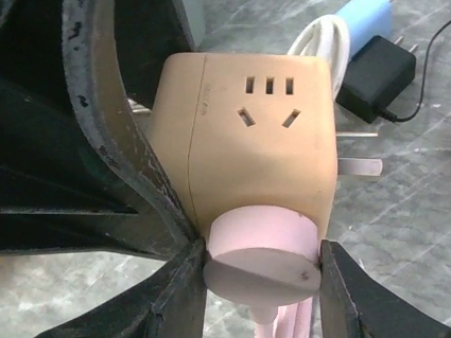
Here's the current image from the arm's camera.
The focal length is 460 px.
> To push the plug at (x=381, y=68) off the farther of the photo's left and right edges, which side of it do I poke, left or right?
Right
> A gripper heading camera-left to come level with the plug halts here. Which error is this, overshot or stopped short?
Overshot
